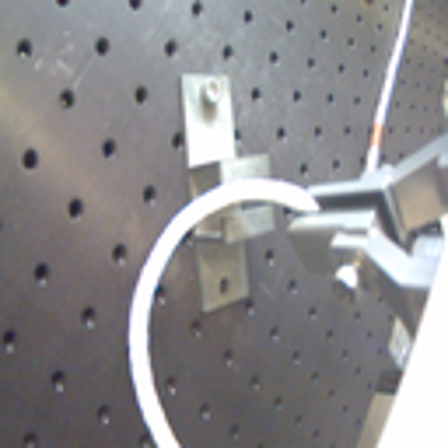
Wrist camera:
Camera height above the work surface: 148 millimeters.
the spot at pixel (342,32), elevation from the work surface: 0 millimeters.
